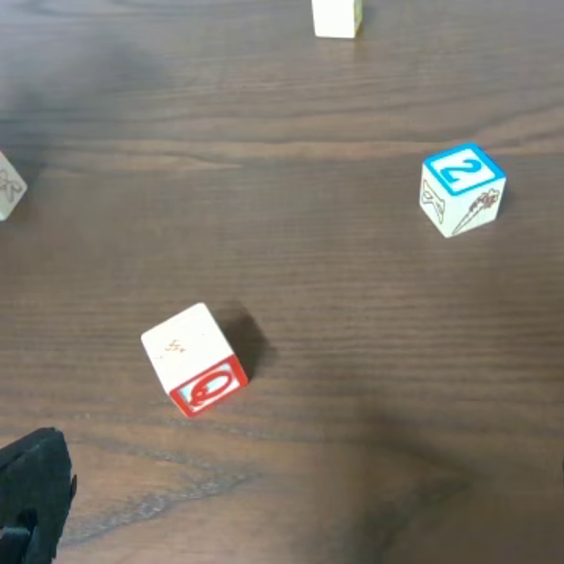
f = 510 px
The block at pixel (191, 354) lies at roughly 0.206 meters from the camera.
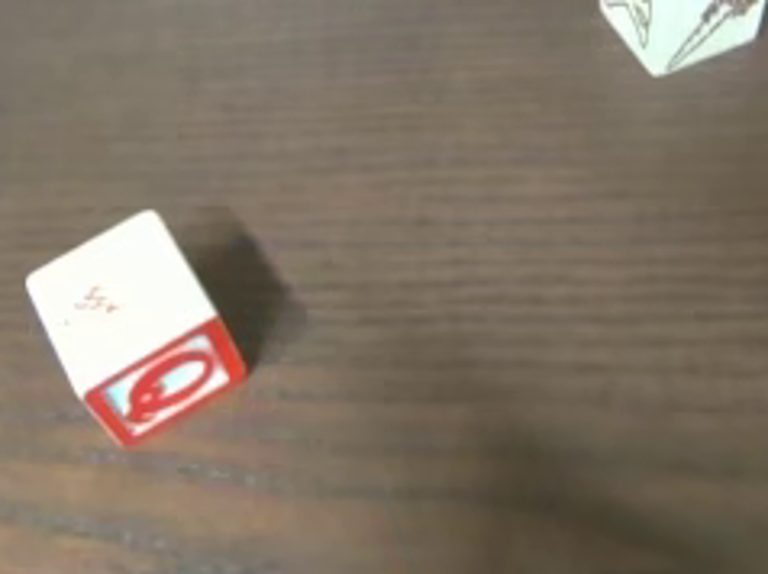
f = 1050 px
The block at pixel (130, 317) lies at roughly 0.206 meters from the camera.
